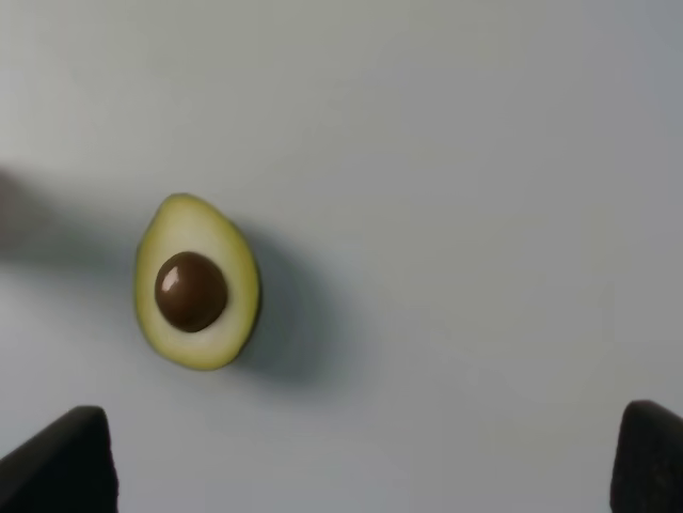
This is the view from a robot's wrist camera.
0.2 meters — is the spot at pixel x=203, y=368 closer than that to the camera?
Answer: nope
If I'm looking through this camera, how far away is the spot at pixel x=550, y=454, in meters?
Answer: Roughly 0.353 meters.
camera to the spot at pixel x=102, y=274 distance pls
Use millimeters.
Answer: That's 354 millimeters.
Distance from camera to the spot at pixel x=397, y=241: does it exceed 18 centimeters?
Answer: yep
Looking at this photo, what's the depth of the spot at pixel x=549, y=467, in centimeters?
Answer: 35.2 centimeters, roughly.
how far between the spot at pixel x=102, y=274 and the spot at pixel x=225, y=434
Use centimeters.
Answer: Around 11.0 centimeters, point to point.
